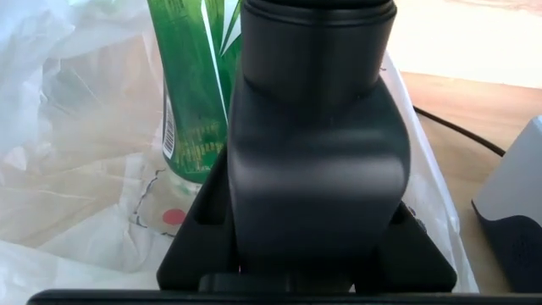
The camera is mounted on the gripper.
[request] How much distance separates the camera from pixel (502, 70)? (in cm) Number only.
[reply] 41.2
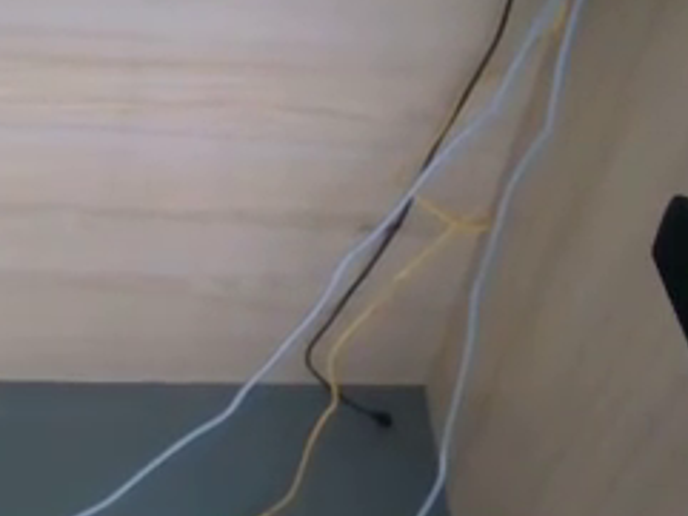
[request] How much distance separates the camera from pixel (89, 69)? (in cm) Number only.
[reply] 95.0
